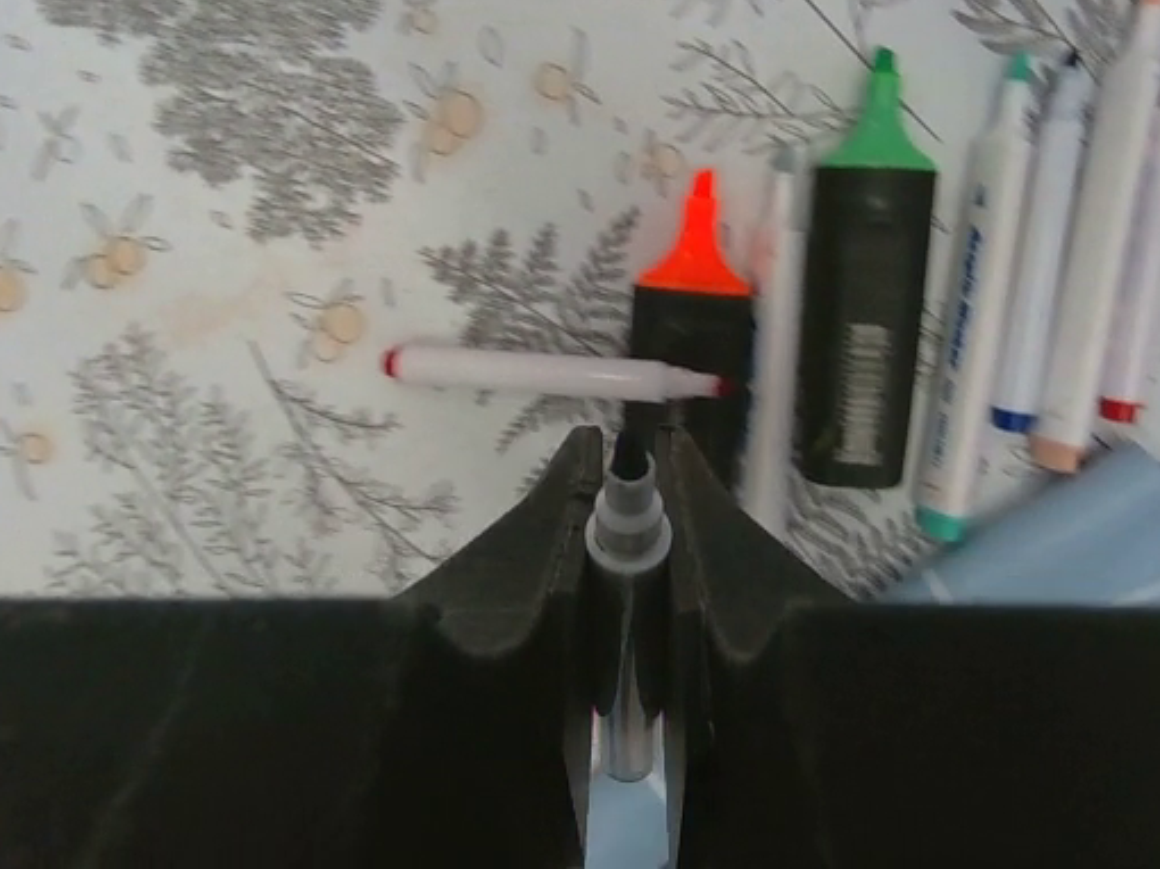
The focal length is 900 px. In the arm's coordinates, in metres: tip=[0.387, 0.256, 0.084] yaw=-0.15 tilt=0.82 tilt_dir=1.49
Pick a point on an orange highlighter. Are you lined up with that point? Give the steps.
Orange highlighter: pixel (692, 321)
Going straight down, the gripper lands at: (631, 447)
Gap right in the picture ≈ 0.009 m
Gap up in the picture ≈ 0.019 m
Picture right, in the arm's axes = (cos(yaw), sin(yaw)) = (cos(-0.15), sin(-0.15)) = (0.989, -0.149)
Picture up, in the arm's axes = (-sin(yaw), cos(yaw)) = (0.149, 0.989)
Move = gap right × picture right + gap up × picture up = 0.009 × (0.989, -0.149) + 0.019 × (0.149, 0.989) = (0.012, 0.017) m
Goal = tip + move = (0.387, 0.256) + (0.012, 0.017) = (0.399, 0.273) m
Length of the move = √(0.012² + 0.017²) = 0.021 m
Lined up (within 0.02 m)? 0.021 ≥ 0.02, so no
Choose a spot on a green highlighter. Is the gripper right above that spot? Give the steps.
Green highlighter: pixel (874, 187)
Going straight down, the gripper lands at: (631, 447)
Gap right in the picture ≈ 0.048 m
Gap up in the picture ≈ 0.048 m
Picture right, in the arm's axes = (cos(yaw), sin(yaw)) = (cos(-0.15), sin(-0.15)) = (0.989, -0.149)
Picture up, in the arm's axes = (-sin(yaw), cos(yaw)) = (0.149, 0.989)
Move = gap right × picture right + gap up × picture up = 0.048 × (0.989, -0.149) + 0.048 × (0.149, 0.989) = (0.055, 0.040) m
Goal = tip + move = (0.387, 0.256) + (0.055, 0.040) = (0.442, 0.296) m
Length of the move = √(0.055² + 0.040²) = 0.068 m
Lined up (within 0.02 m)? 0.068 ≥ 0.02, so no
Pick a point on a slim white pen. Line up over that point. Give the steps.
Slim white pen: pixel (1131, 83)
Going straight down, the gripper lands at: (631, 447)
Gap right in the picture ≈ 0.105 m
Gap up in the picture ≈ 0.072 m
Picture right, in the arm's axes = (cos(yaw), sin(yaw)) = (cos(-0.15), sin(-0.15)) = (0.989, -0.149)
Picture up, in the arm's axes = (-sin(yaw), cos(yaw)) = (0.149, 0.989)
Move = gap right × picture right + gap up × picture up = 0.105 × (0.989, -0.149) + 0.072 × (0.149, 0.989) = (0.115, 0.056) m
Goal = tip + move = (0.387, 0.256) + (0.115, 0.056) = (0.502, 0.312) m
Length of the move = √(0.115² + 0.056²) = 0.128 m
Lined up already (within 0.02 m)? 0.128 ≥ 0.02, so no
